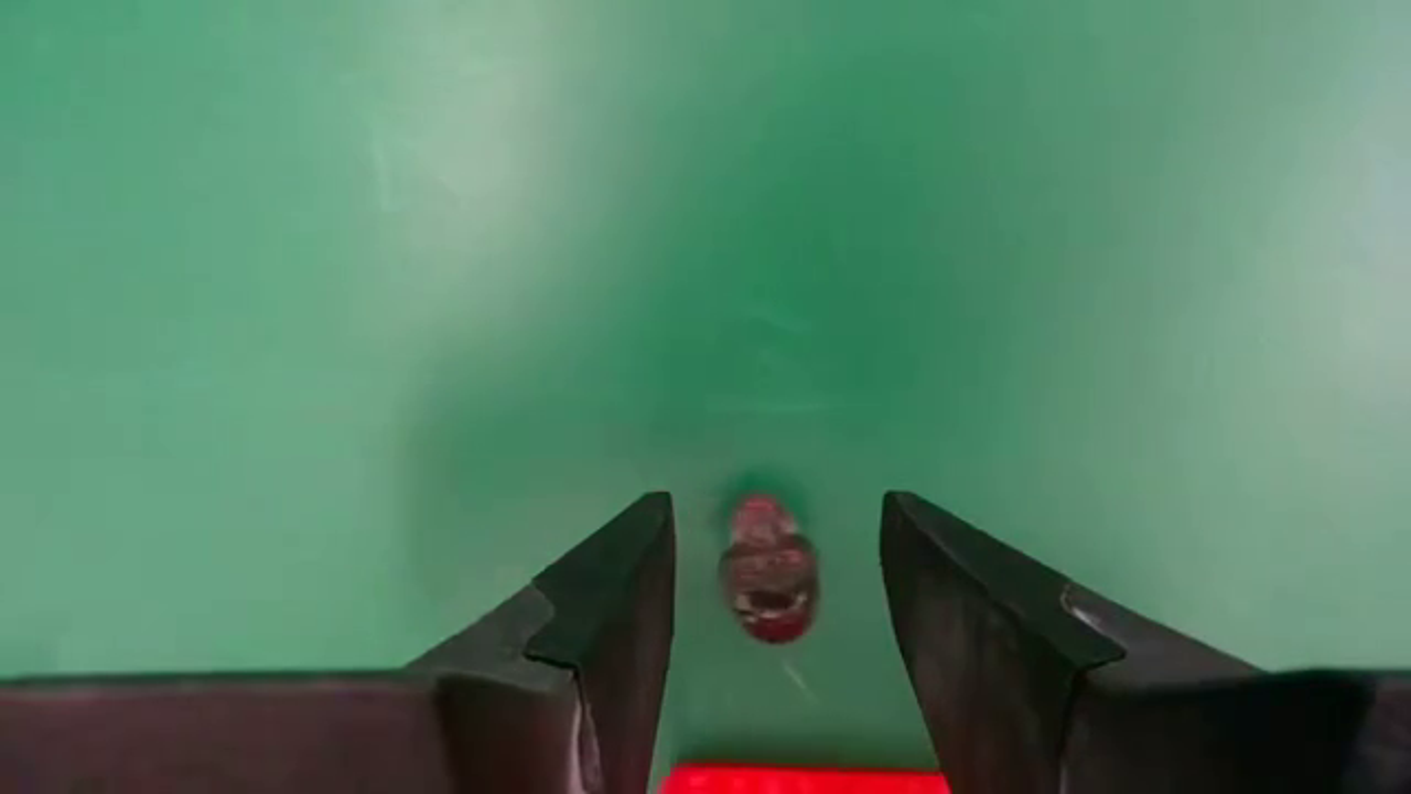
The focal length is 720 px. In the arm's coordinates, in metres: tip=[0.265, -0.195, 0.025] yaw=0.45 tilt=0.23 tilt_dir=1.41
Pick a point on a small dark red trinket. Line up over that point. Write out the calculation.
Small dark red trinket: at (770, 567)
Where the gripper would land: (769, 513)
Error right in the picture ≈ -0.001 m
Error up in the picture ≈ -0.009 m
Picture right, in the arm's axes = (cos(yaw), sin(yaw)) = (cos(0.45), sin(0.45)) = (0.900, 0.435)
Picture up, in the arm's axes = (-sin(yaw), cos(yaw)) = (-0.435, 0.900)
Move = error right · picture right + error up · picture up = -0.001 · (0.900, 0.435) + (-0.009) · (-0.435, 0.900) = (0.003, -0.009) m
Goal = tip + move = (0.265, -0.195) + (0.003, -0.009) = (0.268, -0.204) m
Distance to move = √(0.003² + (-0.009)²) = 0.009 m
Lined up before moving (within 0.02 m)? 0.009 < 0.02, so yes
